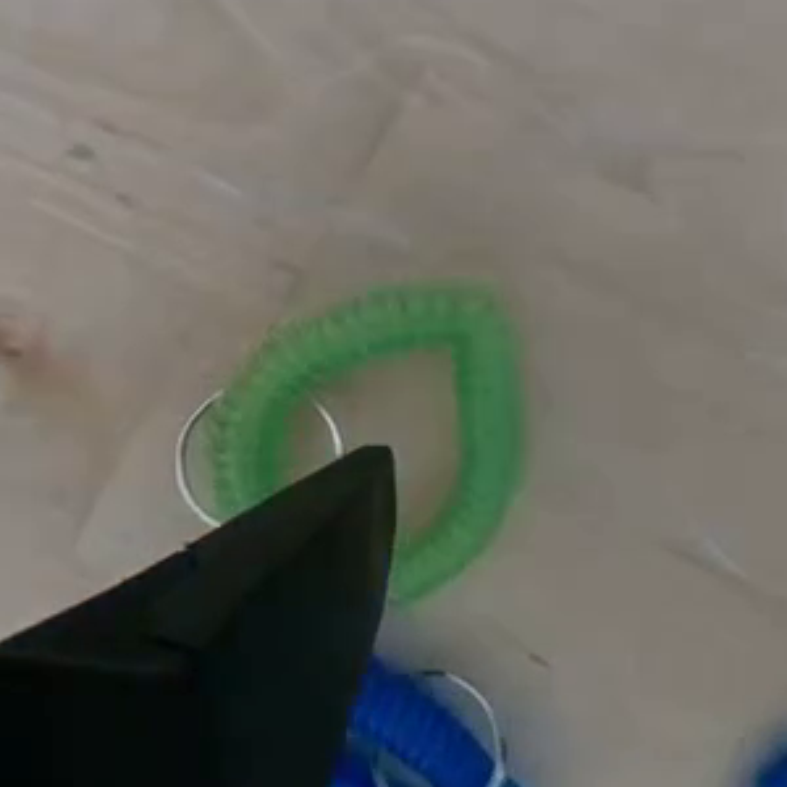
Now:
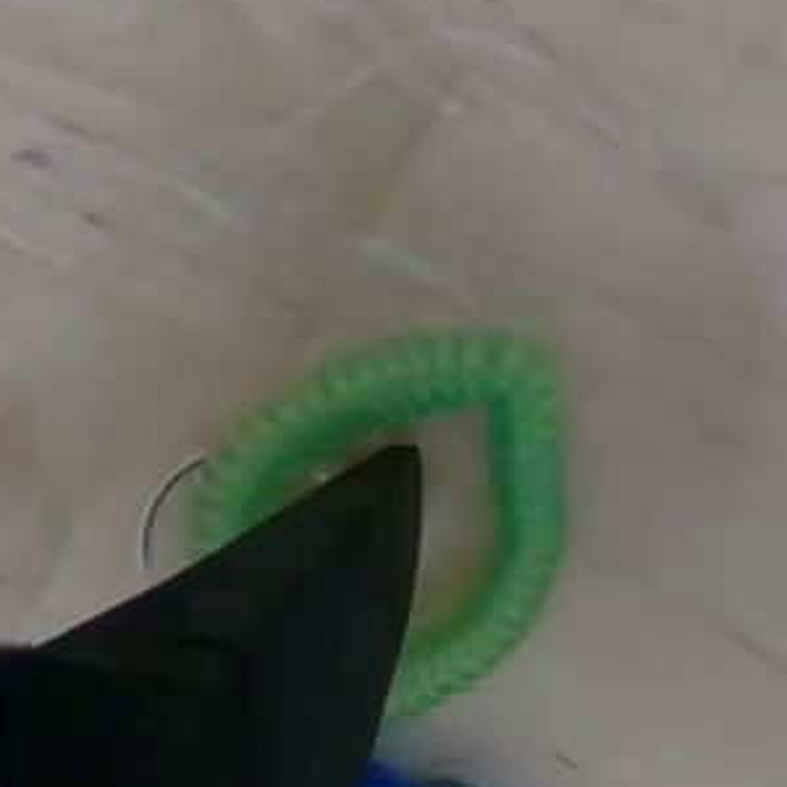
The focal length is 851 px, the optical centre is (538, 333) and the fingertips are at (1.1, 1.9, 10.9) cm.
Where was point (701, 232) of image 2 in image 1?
[628, 199]
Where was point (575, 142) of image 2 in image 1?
[518, 127]
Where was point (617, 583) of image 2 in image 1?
[569, 500]
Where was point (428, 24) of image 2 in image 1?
[389, 34]
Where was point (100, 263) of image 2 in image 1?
[133, 235]
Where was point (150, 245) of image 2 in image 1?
[172, 219]
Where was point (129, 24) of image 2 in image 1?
[152, 43]
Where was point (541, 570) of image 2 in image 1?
[501, 486]
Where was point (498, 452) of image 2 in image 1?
[463, 384]
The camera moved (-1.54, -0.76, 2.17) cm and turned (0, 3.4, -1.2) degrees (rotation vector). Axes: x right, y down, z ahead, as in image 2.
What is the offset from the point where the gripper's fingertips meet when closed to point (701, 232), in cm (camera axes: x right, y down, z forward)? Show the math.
Same point in image 1: (628, 199)
Lens distortion: small
With the camera's turn undone = (628, 199) rotated by (0, -3.4, 1.2) degrees = (580, 201)
Parallax in x = 580 - 701 = -121 px
Pixels from centre = 580 - 538 = 42 px
Depth = (focal length · move right - pixels from centre · move ahead) / parallax = (851 · (-1.54) - 42 · 2.17) / (-121) = (-1310.54 - 91.14) / (-121) = -1401.68 / (-121) = 11.6 cm
Right of the camera = (x - centre x) · depth / focal length = (701 - 538) · 11.6 / 851 = 2.2 cm
Down from the camera = (y - centre y) · depth / focal length = (232 - 333) · 11.6 / 851 = -1.4 cm
From the fingertips = (right, down, depth) - fingertips = (2.2, -1.4, 11.6) - (1.1, 1.9, 10.9) = (1.1, -3.3, 0.7) cm
Would the fingertips close on that exact spot? no
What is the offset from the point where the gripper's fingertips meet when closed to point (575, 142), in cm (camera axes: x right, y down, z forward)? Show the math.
Same point in image 1: (518, 127)
Lens distortion: small
With the camera's turn undone = (518, 127) rotated by (0, -3.4, 1.2) degrees = (472, 125)
Parallax in x = 472 - 575 = -103 px
Pixels from centre = 472 - 538 = -66 px
Depth = (focal length · move right - pixels from centre · move ahead) / parallax = (851 · (-1.54) - (-66) · 2.17) / (-103) = (-1310.54 - (-143.22)) / (-103) = -1167.32 / (-103) = 11.3 cm
Right of the camera = (x - centre x) · depth / focal length = (575 - 538) · 11.3 / 851 = 0.5 cm
Down from the camera = (y - centre y) · depth / focal length = (142 - 333) · 11.3 / 851 = -2.5 cm
From the fingertips = (right, down, depth) - fingertips = (0.5, -2.5, 11.3) - (1.1, 1.9, 10.9) = (-0.6, -4.4, 0.4) cm
Would the fingertips close on that exact spot? no
